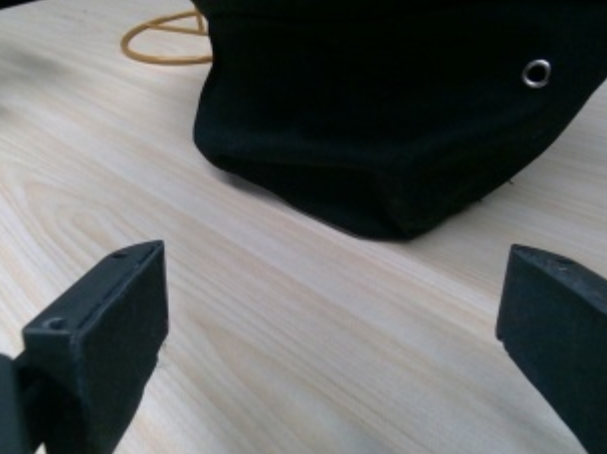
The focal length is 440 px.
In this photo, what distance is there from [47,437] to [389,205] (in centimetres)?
14.6

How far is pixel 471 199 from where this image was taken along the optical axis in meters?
0.201

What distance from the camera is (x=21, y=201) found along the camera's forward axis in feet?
0.768

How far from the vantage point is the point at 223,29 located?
181mm

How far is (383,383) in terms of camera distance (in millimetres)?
145

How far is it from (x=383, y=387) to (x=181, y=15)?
19.17 inches

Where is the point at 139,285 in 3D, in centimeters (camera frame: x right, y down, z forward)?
(-3.1, 1.1, 8.1)

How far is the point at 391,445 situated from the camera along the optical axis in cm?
13.0

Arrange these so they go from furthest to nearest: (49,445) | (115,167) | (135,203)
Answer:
1. (115,167)
2. (135,203)
3. (49,445)

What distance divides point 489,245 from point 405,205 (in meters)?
0.045

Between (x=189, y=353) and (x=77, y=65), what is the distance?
13.67 inches

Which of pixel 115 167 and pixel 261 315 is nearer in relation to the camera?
pixel 261 315

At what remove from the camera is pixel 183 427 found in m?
0.137

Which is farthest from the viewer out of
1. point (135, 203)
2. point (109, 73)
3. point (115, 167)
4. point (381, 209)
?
point (109, 73)

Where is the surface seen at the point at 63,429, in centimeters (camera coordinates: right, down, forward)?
(-3.7, 3.1, 6.5)

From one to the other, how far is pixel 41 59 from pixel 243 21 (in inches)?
13.45

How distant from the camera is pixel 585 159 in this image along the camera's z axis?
239 millimetres

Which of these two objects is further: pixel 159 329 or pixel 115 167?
pixel 115 167

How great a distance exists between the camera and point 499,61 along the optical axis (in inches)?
5.77

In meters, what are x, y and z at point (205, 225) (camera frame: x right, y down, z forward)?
(-0.048, -0.001, 0.211)

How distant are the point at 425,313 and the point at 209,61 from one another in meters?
0.301

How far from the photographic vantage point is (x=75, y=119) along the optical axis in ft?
1.007

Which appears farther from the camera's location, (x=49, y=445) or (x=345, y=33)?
(x=345, y=33)
